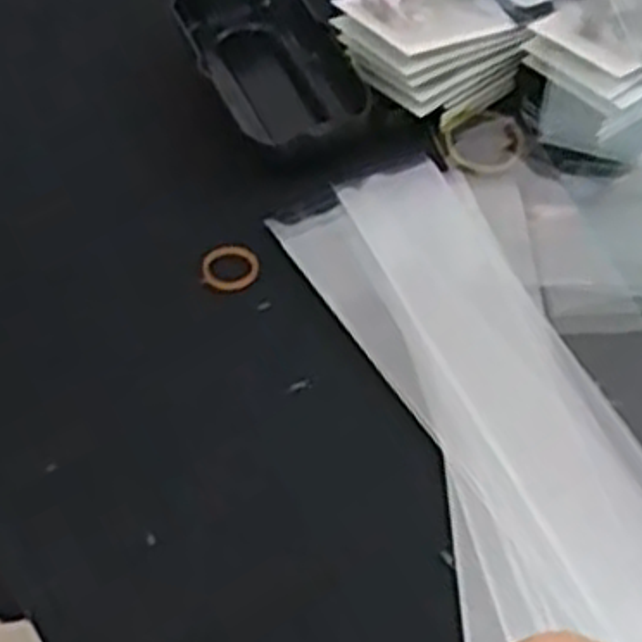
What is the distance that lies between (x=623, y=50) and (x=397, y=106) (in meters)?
0.090

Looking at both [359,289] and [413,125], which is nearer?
[359,289]

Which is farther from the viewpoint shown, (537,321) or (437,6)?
(437,6)

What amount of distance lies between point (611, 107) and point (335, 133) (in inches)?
4.17

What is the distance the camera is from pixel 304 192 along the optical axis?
1.357 feet

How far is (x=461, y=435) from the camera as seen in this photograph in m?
0.348

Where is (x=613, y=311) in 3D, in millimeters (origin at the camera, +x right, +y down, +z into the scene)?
(100, -3, 376)

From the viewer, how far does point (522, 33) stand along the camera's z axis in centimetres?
43.3

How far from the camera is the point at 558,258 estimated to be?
0.394 metres

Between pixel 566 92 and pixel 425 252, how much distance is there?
82 mm

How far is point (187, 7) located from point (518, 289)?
19.5cm

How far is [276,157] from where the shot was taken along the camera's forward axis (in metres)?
0.418

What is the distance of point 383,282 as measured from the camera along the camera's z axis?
0.389m

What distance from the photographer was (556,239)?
1.319ft

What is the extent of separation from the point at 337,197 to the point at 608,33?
4.88 inches

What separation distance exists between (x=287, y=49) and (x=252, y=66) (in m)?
0.037

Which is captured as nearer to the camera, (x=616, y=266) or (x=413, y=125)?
(x=616, y=266)

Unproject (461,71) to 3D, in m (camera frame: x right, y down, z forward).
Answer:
(0.055, -0.097, 0.429)

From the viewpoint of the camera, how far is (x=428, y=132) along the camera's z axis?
433 mm

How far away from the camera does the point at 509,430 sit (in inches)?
13.56

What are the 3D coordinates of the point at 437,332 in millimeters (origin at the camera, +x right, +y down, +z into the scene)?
(39, 4, 375)
